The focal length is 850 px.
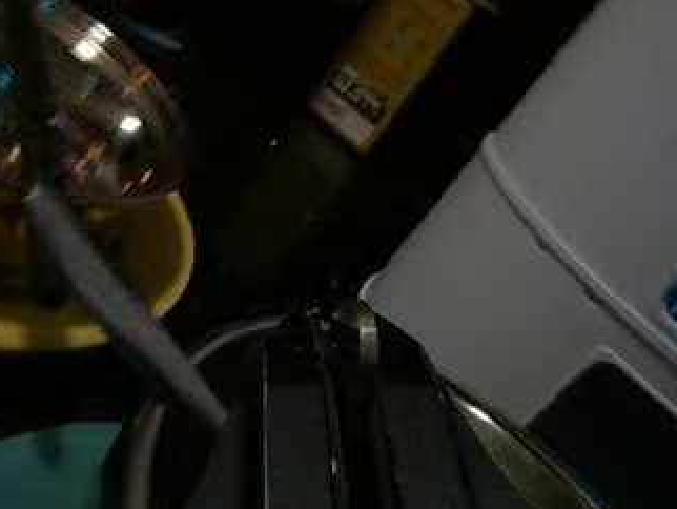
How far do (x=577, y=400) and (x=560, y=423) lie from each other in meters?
0.016

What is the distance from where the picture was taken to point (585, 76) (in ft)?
1.178

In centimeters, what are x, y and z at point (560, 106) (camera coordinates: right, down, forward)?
(9.2, -6.2, 36.4)

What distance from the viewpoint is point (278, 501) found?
74 millimetres

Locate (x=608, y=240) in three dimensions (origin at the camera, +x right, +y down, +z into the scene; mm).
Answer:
(98, -5, 322)

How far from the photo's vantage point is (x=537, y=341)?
33.4cm

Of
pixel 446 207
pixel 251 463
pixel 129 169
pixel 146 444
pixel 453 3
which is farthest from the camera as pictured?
pixel 453 3

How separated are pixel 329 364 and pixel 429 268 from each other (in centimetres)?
29.3

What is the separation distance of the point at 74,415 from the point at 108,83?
0.475 ft

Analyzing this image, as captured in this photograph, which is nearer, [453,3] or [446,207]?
[446,207]

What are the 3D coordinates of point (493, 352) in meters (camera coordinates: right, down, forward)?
(0.060, 0.038, 0.345)

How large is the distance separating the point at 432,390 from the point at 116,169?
0.772ft

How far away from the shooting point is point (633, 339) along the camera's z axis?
1.026 feet

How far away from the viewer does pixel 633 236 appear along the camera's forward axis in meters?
0.317

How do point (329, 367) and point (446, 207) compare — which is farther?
point (446, 207)

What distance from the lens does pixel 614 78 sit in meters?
0.342

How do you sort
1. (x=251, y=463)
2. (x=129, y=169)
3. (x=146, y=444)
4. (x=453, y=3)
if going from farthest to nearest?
1. (x=453, y=3)
2. (x=129, y=169)
3. (x=146, y=444)
4. (x=251, y=463)

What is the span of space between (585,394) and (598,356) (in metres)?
0.020

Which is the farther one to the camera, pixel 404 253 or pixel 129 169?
pixel 404 253

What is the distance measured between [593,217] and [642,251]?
0.073 feet

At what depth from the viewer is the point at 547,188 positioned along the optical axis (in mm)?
346

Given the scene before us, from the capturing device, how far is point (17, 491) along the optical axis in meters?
0.207

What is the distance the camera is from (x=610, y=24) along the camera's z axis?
362 millimetres
